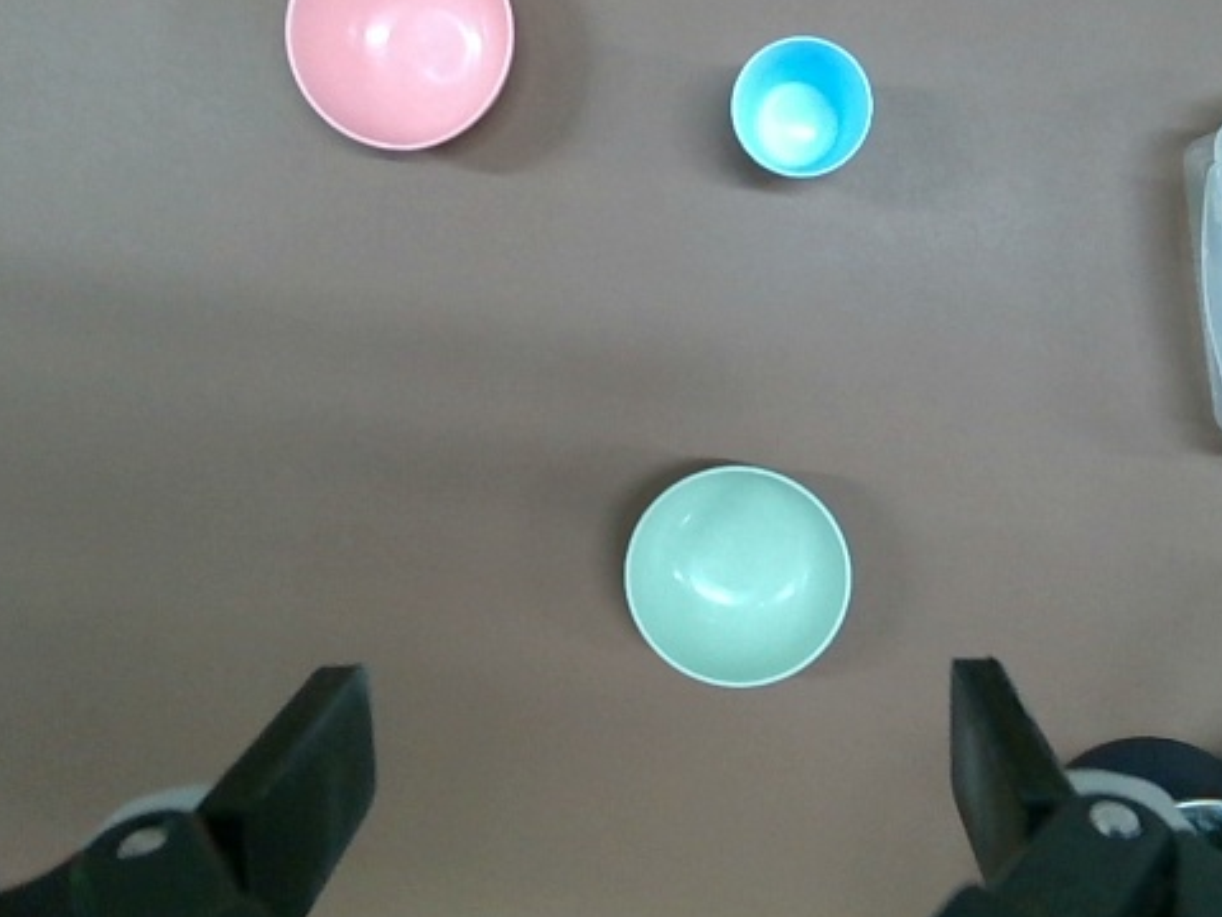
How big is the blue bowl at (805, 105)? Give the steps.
Physical size ~ 8.3 cm
Edge pixels: (801, 36), (801, 177)
Size in pixels = 177 - 36 = 141 px
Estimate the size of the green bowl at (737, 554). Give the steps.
Physical size ~ 13.9 cm
Edge pixels: (625, 576), (849, 576)
Size in pixels = 849 - 625 = 224 px
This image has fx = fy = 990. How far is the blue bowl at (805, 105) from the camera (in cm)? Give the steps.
Distance from the camera = focal length * physical size / size in pixels = 990 * 8.3 / 141 = 58.3 cm
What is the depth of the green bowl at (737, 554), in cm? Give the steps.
Distance from the camera = focal length * physical size / size in pixels = 990 * 13.9 / 224 = 61.4 cm
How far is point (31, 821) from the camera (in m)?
0.662
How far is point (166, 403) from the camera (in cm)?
64.3
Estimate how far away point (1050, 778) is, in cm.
11.5
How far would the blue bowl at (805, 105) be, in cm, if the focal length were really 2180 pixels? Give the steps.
Distance from the camera = focal length * physical size / size in pixels = 2180 * 8.3 / 141 = 128.3 cm
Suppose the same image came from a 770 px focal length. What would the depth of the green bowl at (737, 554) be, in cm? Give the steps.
Distance from the camera = focal length * physical size / size in pixels = 770 * 13.9 / 224 = 47.8 cm
